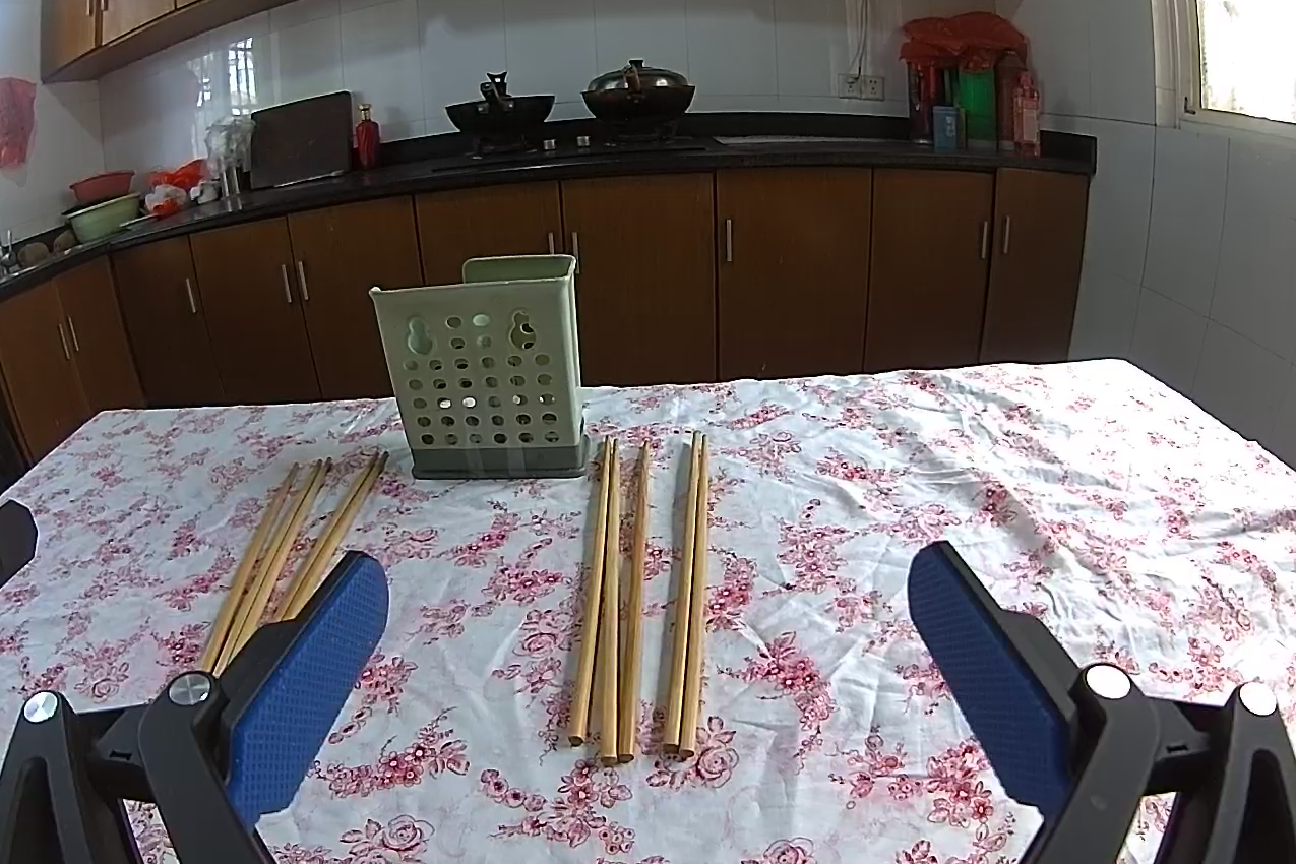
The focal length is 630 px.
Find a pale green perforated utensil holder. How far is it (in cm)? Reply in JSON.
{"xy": [484, 352], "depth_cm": 39.9}
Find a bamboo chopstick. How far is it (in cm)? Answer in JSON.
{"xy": [269, 517], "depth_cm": 38.3}
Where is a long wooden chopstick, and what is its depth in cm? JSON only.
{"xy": [698, 563], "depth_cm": 34.1}
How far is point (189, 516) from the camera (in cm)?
37.7
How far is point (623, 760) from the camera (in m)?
0.224
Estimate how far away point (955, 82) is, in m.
1.748
